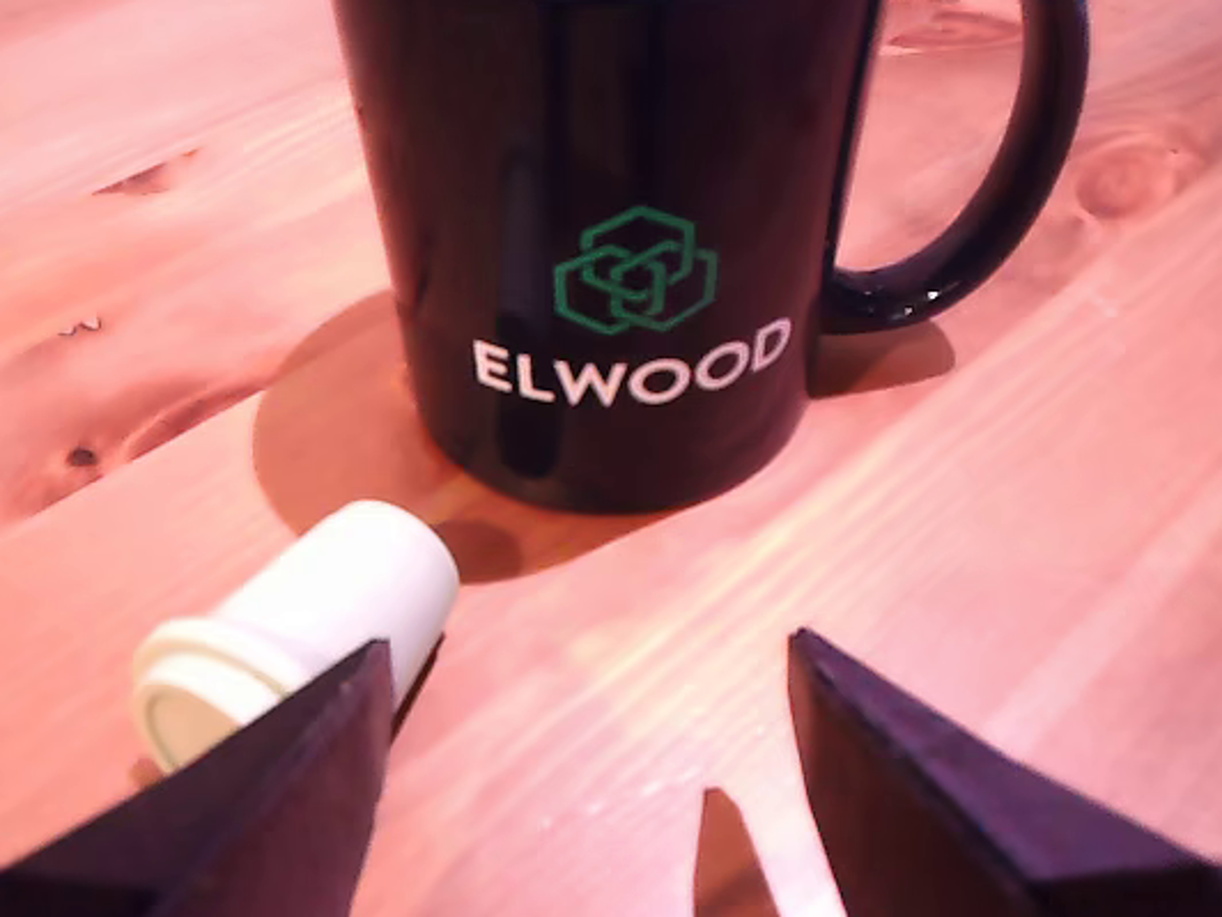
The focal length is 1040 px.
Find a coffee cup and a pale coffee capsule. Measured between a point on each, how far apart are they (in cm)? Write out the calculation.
Coffee cup: at (619, 175), depth ≈ 13.8 cm
Pale coffee capsule: at (299, 630), depth ≈ 12.4 cm
Offset across the image ≈ 6.9 cm
Depth offset = 13.8 - 12.4 = 1.4 cm
Total distance = √(offset across the image² + depth offset²) = √(6.9² + 1.4²) = 7.0 cm
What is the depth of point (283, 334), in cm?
22.8
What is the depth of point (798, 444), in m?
0.199
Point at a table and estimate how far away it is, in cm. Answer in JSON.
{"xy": [10, 224], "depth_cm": 26.2}
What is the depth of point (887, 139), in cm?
26.8
